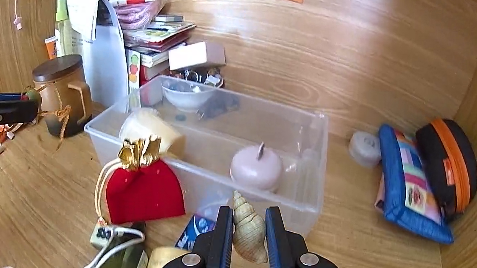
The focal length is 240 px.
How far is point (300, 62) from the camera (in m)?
0.362
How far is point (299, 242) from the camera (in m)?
0.093
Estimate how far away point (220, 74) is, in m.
0.422
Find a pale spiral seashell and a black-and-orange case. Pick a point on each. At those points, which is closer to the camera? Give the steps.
Pale spiral seashell: at (249, 237), depth ≈ 11.7 cm
Black-and-orange case: at (446, 151), depth ≈ 22.6 cm
Depths: 11.7 < 22.6
Answer: pale spiral seashell
